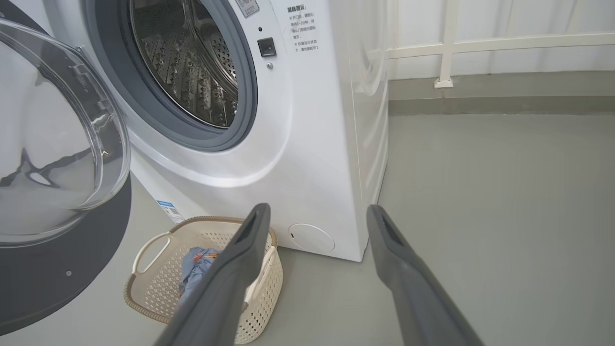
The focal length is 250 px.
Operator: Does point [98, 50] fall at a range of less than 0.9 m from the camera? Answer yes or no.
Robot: Yes.
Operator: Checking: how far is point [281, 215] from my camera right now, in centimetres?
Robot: 50.8
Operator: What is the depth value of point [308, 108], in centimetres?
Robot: 32.6
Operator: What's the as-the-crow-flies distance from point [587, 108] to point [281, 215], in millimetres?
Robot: 1074
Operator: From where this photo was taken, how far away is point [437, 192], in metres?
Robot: 0.655
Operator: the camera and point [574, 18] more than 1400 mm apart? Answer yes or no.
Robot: No.
